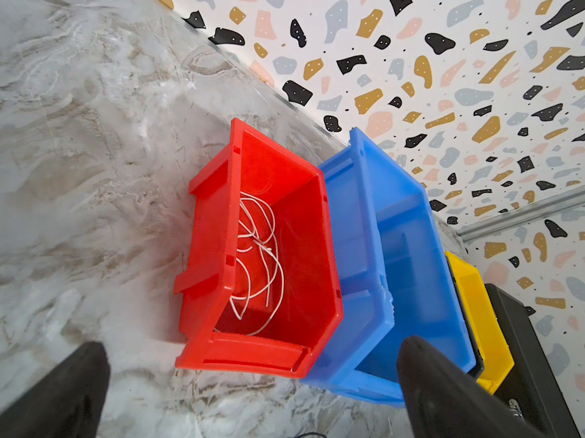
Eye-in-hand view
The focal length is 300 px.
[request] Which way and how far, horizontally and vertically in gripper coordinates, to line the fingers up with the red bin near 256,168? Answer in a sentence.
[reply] Move the gripper 0.3 cm to the right and 4.0 cm down.
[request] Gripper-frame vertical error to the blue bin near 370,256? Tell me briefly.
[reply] It's 8.1 cm down.
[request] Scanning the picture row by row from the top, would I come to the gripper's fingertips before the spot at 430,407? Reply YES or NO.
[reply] YES.
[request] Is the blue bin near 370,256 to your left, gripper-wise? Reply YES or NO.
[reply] NO
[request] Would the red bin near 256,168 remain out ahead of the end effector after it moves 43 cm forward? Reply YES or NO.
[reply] NO
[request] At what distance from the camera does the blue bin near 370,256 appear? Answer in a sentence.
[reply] The estimated depth of the blue bin near 370,256 from the camera is 25.6 cm.
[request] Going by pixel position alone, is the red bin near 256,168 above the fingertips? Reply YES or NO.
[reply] YES.
